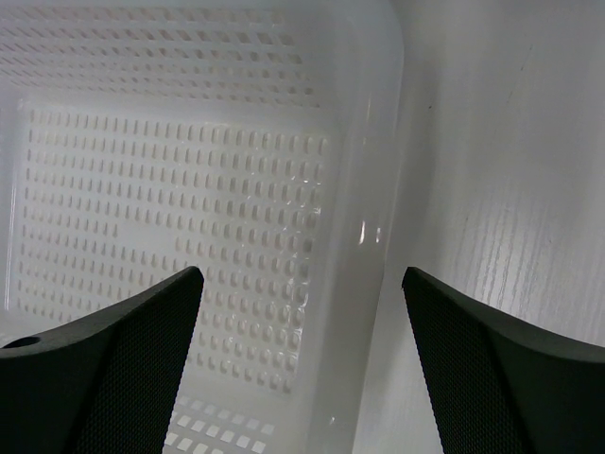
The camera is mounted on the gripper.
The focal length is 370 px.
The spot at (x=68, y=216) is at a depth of 29 cm.
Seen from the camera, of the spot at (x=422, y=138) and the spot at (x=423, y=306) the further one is the spot at (x=422, y=138).
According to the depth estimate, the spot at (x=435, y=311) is 12 cm from the camera.
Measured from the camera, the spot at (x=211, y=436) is 23 cm away.
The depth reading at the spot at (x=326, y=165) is 23 cm.
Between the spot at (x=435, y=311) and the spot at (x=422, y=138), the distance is 13 cm.
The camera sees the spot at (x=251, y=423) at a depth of 24 cm.
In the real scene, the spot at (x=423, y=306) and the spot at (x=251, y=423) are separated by 17 cm, point to point.
